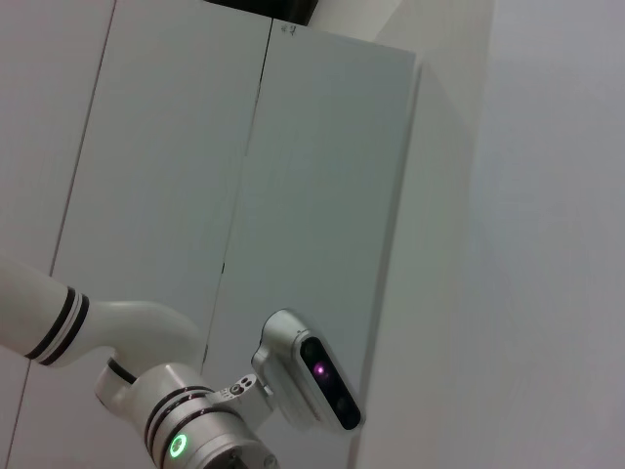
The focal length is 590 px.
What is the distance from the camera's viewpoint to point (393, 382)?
1079mm

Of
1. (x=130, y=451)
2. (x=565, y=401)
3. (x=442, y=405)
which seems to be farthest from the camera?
(x=130, y=451)

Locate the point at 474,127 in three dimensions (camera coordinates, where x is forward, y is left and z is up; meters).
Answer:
(0.913, -0.238, 0.167)

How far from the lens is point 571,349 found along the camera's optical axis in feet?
1.96

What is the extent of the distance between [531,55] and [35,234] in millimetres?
1014

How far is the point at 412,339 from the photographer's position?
1023mm

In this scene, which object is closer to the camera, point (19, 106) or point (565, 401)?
point (565, 401)

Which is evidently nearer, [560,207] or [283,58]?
[560,207]

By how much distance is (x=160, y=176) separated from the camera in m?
1.29

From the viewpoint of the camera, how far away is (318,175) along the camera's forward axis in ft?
4.33

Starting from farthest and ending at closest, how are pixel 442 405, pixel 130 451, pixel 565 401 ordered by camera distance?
pixel 130 451, pixel 442 405, pixel 565 401

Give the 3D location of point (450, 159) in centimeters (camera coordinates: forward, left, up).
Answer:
(98.2, -21.8, 12.7)

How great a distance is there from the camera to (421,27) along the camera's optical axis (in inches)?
48.61

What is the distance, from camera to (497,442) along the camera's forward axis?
70.6 centimetres

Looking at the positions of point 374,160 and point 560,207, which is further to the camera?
point 374,160

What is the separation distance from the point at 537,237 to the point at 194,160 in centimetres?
81.7

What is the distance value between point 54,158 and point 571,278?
1.07m

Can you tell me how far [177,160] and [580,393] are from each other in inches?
37.98

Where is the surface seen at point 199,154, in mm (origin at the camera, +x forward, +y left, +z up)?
(1298, 262, 178)

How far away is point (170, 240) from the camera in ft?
4.19

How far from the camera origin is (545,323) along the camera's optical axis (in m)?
0.65

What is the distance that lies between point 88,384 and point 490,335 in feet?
2.92

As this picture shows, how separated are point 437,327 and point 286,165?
554 mm
